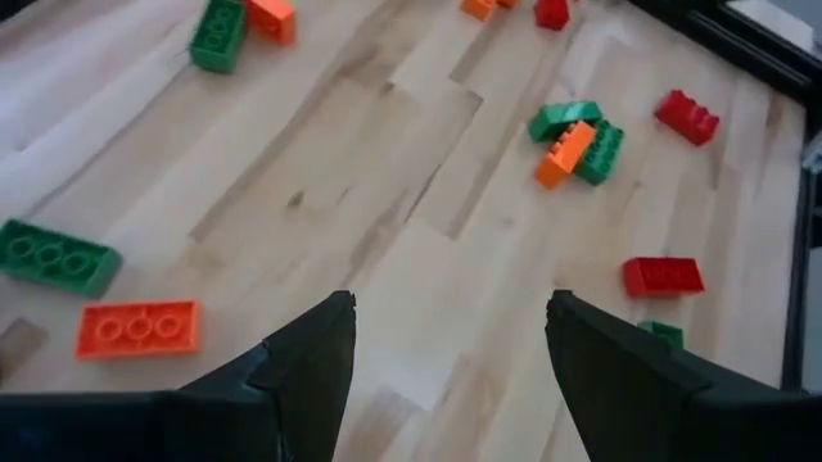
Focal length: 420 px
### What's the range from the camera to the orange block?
25.7 cm

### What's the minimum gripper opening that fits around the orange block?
3.4 cm

